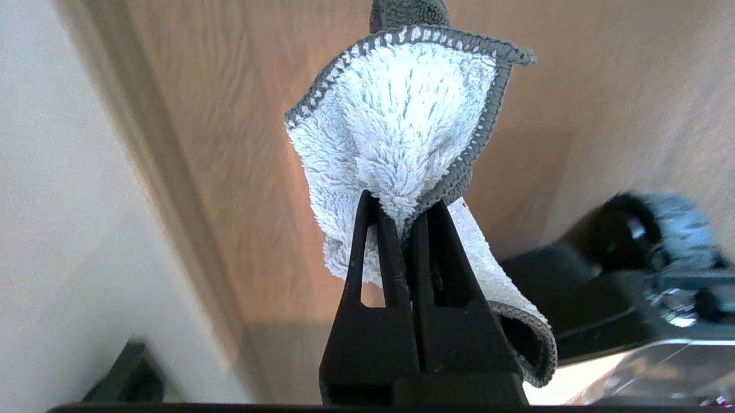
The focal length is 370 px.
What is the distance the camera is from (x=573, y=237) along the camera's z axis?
1.829ft

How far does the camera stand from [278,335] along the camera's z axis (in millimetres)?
724

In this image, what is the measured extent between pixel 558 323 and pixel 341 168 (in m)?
0.33

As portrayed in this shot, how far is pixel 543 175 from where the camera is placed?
0.49 m

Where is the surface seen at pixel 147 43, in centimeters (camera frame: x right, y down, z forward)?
(-23.5, -18.5, 39.9)

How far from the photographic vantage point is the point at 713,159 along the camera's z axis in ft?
1.56

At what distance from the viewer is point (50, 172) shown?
310 mm

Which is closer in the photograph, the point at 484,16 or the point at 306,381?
the point at 484,16

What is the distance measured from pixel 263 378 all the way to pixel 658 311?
2.375 ft

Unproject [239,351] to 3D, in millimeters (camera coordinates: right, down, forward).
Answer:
(-234, 251, 689)

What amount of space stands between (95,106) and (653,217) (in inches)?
23.70

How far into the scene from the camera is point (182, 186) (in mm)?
487

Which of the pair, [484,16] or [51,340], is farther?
[484,16]

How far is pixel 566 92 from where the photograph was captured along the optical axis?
428 mm

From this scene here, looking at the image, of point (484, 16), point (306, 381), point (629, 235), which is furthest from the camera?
point (306, 381)

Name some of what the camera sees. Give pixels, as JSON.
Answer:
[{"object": "cloth", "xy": [396, 115]}]

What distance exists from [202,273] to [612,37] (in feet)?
1.94

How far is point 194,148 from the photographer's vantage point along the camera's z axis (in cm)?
47.8
